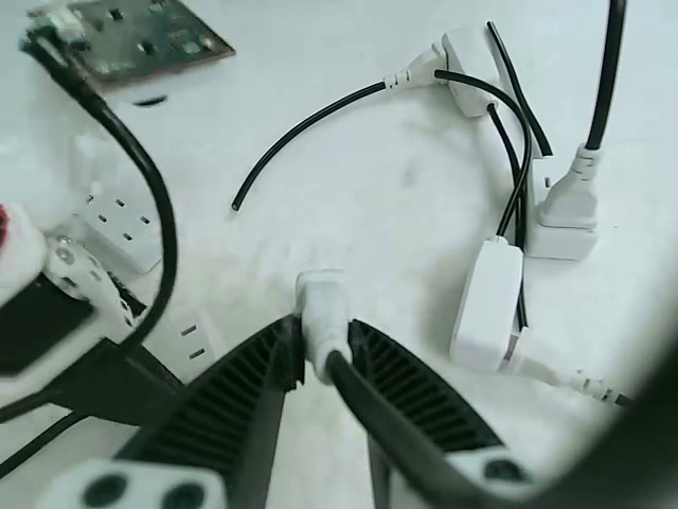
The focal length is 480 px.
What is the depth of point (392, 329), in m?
0.225
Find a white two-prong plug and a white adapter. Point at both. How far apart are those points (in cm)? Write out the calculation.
White two-prong plug: pixel (318, 292), depth ~ 13.8 cm
White adapter: pixel (487, 302), depth ~ 19.8 cm
Gap across the image ~ 6.8 cm
Depth gap = 19.8 - 13.8 = 6.0 cm
Straight-line distance = sqrt(gap across the image**2 + depth gap**2) = sqrt(6.8**2 + 6.0**2) = 9.1 cm
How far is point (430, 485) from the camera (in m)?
0.070
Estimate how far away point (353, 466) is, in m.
0.199
